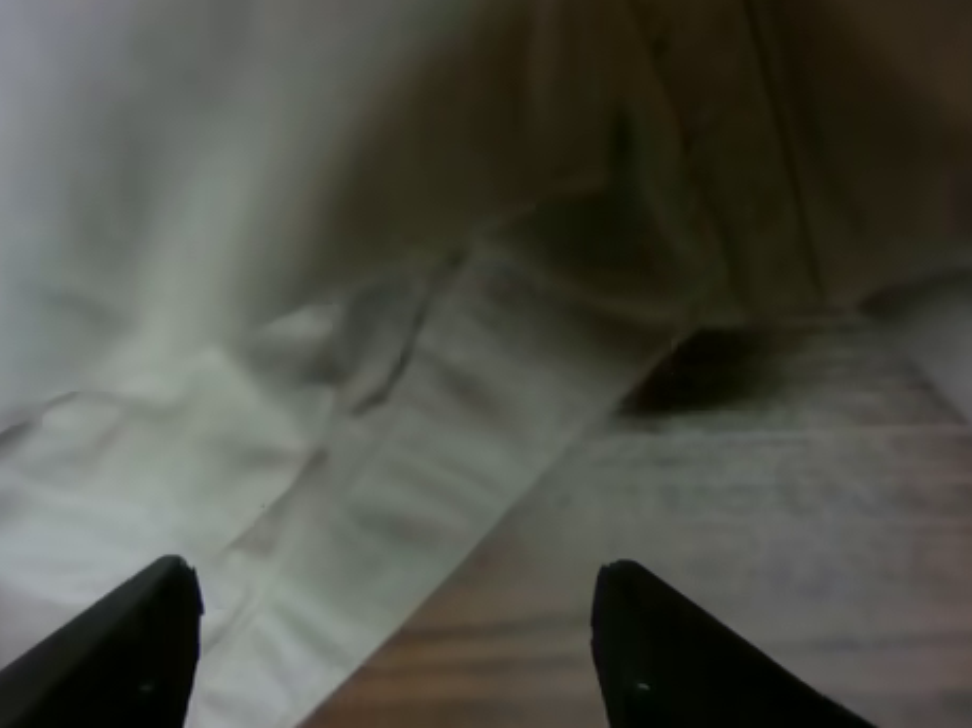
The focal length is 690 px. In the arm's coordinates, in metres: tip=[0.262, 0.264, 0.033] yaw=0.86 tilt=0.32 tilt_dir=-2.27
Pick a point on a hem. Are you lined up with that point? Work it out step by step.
Hem: pixel (422, 409)
Where the gripper would land: (457, 454)
Offset right in the image ≈ -0.006 m
Offset up in the image ≈ 0.009 m
Image right, in the arm's axes = (cos(yaw), sin(yaw)) = (cos(0.86), sin(0.86)) = (0.652, 0.758)
Image up, in the arm's axes = (-sin(yaw), cos(yaw)) = (-0.758, 0.652)
Move = offset right × image right + offset up × image up = -0.006 × (0.652, 0.758) + 0.009 × (-0.758, 0.652) = (-0.011, 0.001) m
Target = tip + move = (0.262, 0.264) + (-0.011, 0.001) = (0.251, 0.265) m
Distance to move = √((-0.011)² + 0.001²) = 0.011 m
Lined up (within 0.02 m)? 0.011 < 0.02, so yes
